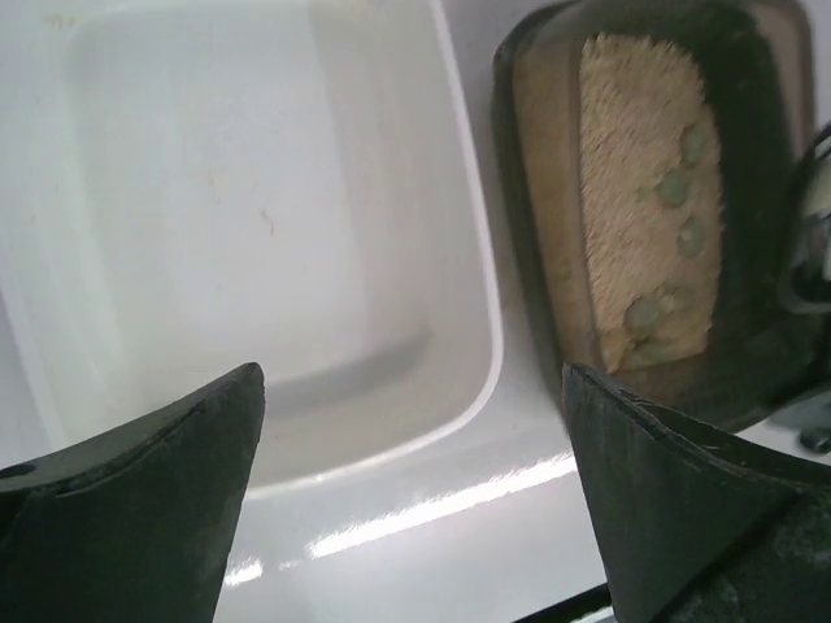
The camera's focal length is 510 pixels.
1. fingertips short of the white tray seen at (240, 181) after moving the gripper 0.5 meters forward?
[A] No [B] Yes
[A]
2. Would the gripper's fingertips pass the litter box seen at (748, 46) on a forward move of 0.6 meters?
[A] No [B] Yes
[B]
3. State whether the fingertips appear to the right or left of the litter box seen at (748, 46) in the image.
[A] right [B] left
[B]
